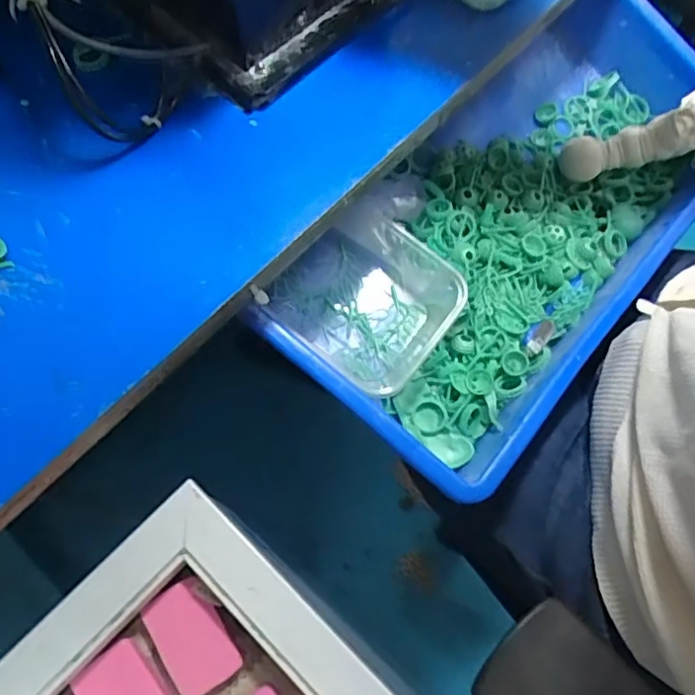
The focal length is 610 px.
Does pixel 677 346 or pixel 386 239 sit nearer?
pixel 677 346

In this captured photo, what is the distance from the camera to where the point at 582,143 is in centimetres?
52.7

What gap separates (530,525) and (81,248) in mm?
351

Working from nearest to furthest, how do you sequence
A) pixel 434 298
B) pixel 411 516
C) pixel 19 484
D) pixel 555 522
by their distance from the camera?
1. pixel 19 484
2. pixel 555 522
3. pixel 434 298
4. pixel 411 516

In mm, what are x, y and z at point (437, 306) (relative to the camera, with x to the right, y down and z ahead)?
(72, -33, 484)

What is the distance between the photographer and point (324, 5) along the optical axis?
37.8 cm

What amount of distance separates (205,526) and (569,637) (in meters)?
0.239

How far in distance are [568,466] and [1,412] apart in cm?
36.1

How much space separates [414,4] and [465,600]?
32.27 inches

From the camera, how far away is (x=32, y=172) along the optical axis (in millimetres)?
364

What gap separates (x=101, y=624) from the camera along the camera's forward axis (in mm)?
409

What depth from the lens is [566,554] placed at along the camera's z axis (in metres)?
0.434

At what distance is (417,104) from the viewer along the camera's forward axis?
381mm

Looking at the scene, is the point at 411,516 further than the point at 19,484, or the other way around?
the point at 411,516

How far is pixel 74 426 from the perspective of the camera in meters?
0.305

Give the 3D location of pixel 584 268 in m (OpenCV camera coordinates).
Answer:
(0.192, -0.065, 0.490)

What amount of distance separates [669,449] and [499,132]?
1.100ft

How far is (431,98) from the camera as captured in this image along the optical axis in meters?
0.383

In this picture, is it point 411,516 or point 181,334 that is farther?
point 411,516

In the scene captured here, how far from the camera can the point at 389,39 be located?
40.0 cm

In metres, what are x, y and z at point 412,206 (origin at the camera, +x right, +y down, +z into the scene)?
(0.053, -0.115, 0.497)

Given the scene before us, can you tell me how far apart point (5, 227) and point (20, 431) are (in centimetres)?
12.0

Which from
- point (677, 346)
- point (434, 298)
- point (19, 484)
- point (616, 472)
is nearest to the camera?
point (19, 484)
